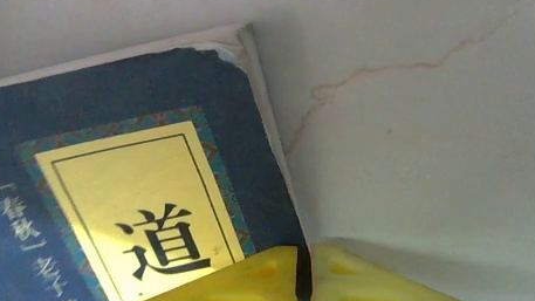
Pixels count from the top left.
The distance separating the label seen at (149, 211) from the fingertips is 0.033 m.
